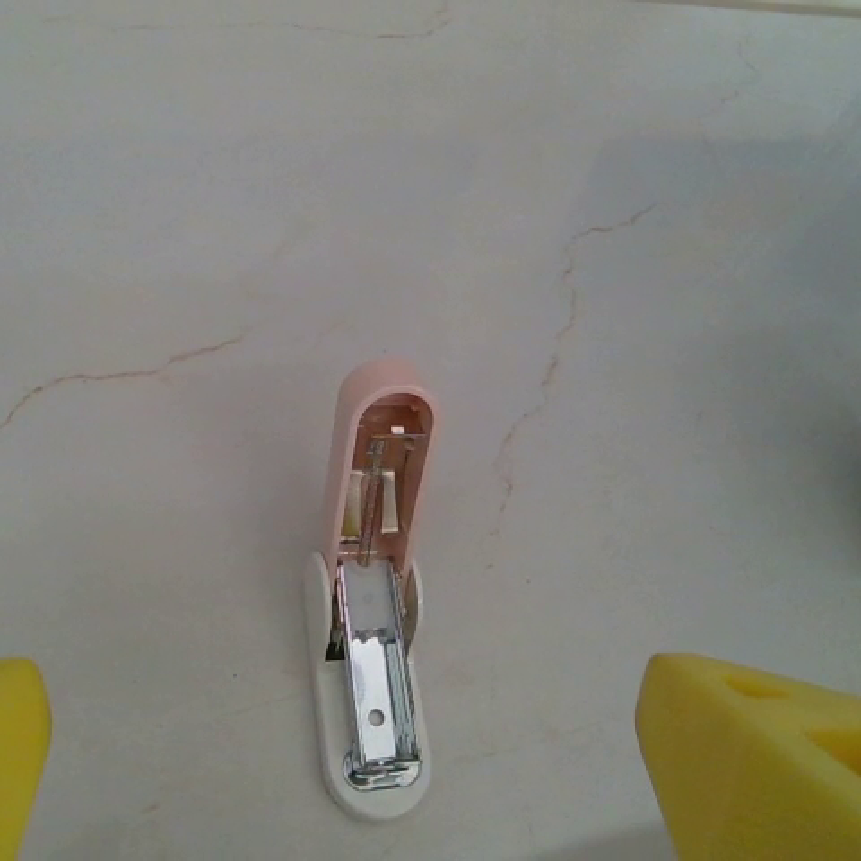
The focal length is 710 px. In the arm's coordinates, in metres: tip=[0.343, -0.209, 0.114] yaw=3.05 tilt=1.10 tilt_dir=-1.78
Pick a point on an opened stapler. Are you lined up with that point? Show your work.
Opened stapler: pixel (375, 628)
Going straight down, the gripper lands at: (255, 808)
Offset right in the image: about 0.026 m
Offset up in the image: about 0.040 m
Image right, in the arm's axes = (cos(yaw), sin(yaw)) = (cos(3.05), sin(3.05)) = (-0.996, 0.091)
Image up, in the arm's axes = (-sin(yaw), cos(yaw)) = (-0.091, -0.996)
Move = offset right * image right + offset up * image up = 0.026 * (-0.996, 0.091) + 0.040 * (-0.091, -0.996) = (-0.030, -0.037) m
Target = tip + move = (0.343, -0.209) + (-0.030, -0.037) = (0.313, -0.246) m
Distance to move = sqrt((-0.030)^2 + (-0.037)^2) = 0.048 m
Lined up (within 0.02 m)? 0.048 >= 0.02, so no
